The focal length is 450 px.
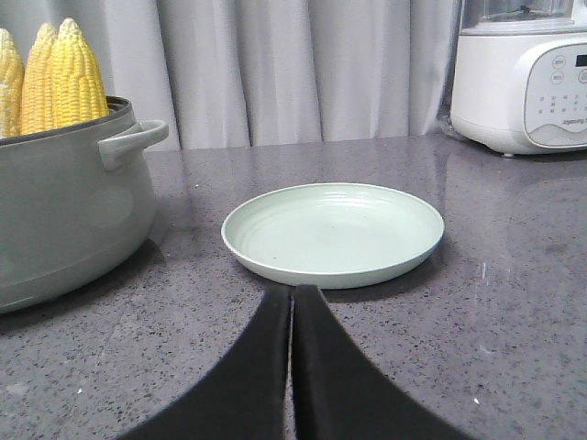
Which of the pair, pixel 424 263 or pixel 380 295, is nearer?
pixel 380 295

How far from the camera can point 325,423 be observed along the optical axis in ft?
0.205

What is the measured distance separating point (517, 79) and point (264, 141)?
0.413 metres

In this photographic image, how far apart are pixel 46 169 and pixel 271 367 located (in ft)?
0.963

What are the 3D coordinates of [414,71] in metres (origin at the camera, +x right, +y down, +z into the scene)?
(0.207, -0.232, 0.784)

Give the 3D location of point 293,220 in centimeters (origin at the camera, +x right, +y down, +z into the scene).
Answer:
(0.2, 1.4, 46.7)

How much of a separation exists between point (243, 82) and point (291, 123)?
107 mm

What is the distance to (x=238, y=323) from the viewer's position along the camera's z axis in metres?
0.328

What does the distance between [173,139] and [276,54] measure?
0.765 feet

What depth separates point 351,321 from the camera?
321 millimetres

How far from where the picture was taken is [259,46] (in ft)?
2.536

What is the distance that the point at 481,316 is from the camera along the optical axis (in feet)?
1.045

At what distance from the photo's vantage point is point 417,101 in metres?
0.802

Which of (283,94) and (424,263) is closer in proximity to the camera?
(424,263)

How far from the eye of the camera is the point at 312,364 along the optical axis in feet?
0.267

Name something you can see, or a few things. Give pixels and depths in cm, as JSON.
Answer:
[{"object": "white kitchen appliance", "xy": [523, 78], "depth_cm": 58.3}, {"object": "green plate", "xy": [333, 230], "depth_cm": 44.4}, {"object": "corn", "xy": [56, 69], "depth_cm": 41.4}]

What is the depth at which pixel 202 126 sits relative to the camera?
81.6 cm

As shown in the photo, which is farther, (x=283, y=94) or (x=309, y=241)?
(x=283, y=94)
